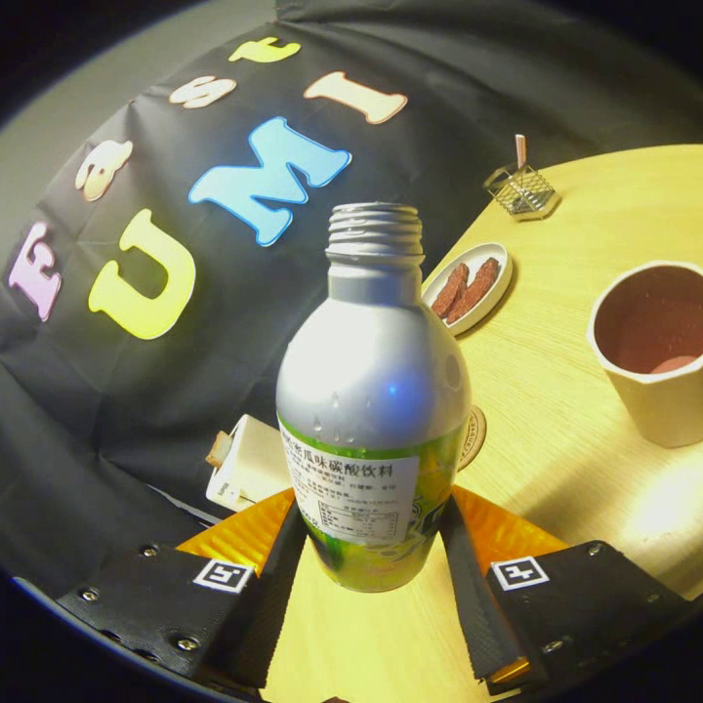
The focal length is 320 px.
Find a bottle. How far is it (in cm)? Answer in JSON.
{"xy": [371, 398], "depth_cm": 7.6}
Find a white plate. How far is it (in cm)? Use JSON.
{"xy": [488, 250], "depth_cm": 52.6}
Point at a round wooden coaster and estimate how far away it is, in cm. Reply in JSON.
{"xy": [475, 433], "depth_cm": 31.9}
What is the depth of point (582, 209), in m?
0.392
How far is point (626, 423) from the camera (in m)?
0.192
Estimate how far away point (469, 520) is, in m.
0.104
